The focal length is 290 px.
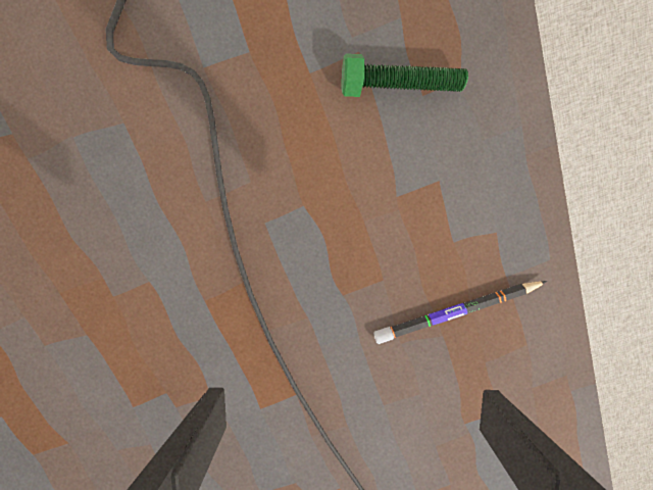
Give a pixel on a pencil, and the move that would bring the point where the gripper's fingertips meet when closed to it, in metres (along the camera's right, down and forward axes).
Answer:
(455,311), offset (0.078, -0.017, 0.088)

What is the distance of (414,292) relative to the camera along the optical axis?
205 mm

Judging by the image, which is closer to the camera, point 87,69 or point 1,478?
point 87,69

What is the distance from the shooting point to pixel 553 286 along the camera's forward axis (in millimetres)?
209

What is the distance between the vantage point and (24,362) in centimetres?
20.1

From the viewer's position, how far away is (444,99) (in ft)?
0.58

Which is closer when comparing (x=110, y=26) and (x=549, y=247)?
(x=110, y=26)

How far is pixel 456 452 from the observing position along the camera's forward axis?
9.37 inches

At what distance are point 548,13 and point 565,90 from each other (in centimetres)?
25.9

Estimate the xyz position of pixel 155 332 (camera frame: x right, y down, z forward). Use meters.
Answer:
(-0.117, 0.060, 0.201)

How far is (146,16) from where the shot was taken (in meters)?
0.16

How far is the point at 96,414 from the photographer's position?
213 millimetres

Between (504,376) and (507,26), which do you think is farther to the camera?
(504,376)

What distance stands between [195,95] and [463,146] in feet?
0.54

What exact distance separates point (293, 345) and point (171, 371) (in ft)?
0.29

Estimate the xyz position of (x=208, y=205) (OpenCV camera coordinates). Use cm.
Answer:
(-7.4, -2.5, 18.5)

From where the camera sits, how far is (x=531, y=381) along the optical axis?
0.23m

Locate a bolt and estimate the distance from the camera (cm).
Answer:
(398, 77), 16.1 cm

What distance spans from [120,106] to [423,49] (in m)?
0.18
